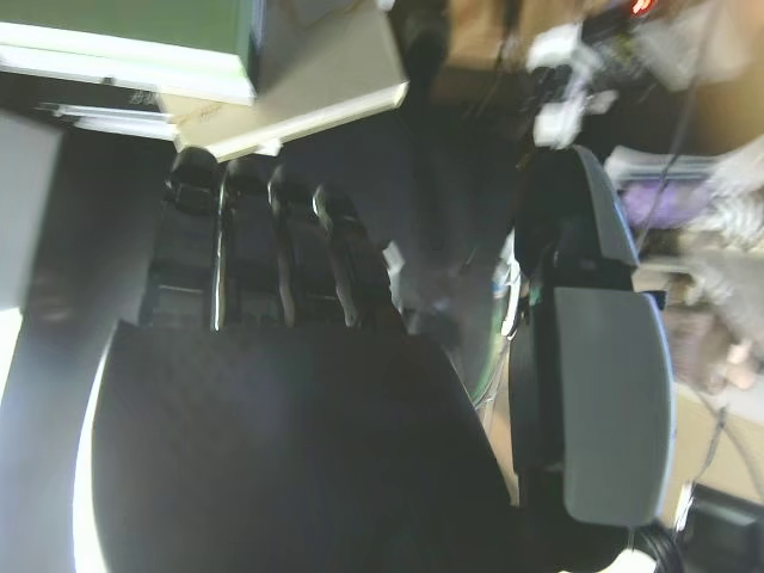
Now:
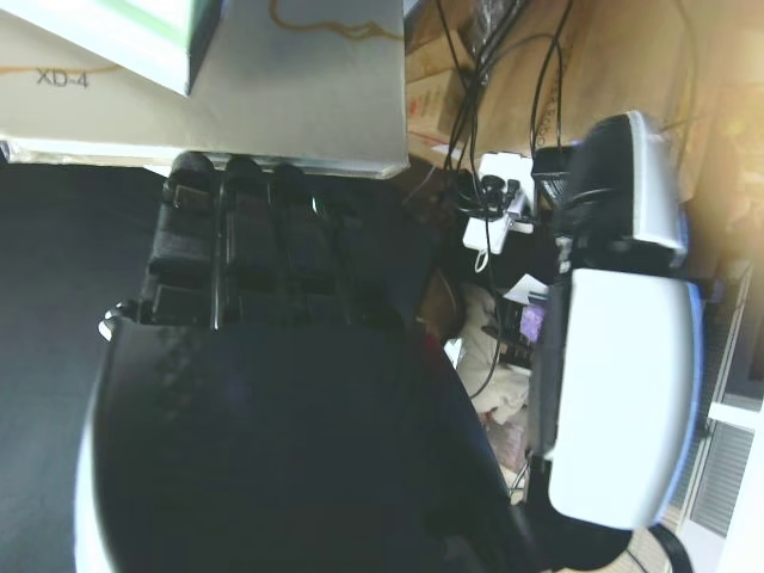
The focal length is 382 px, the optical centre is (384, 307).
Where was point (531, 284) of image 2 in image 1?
[621, 156]
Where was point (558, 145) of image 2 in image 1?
[600, 1]
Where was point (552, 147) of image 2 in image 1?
[595, 5]
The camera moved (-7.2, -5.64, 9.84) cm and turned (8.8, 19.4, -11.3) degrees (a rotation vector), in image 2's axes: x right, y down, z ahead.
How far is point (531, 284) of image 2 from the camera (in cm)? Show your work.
Match in image 1: (621, 156)
Lens distortion: too large to triangulate
Estimated depth ~ 78.4 cm
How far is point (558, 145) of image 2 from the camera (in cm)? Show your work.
Match in image 1: (600, 1)
Lens distortion: too large to triangulate
Estimated depth ~ 53.8 cm
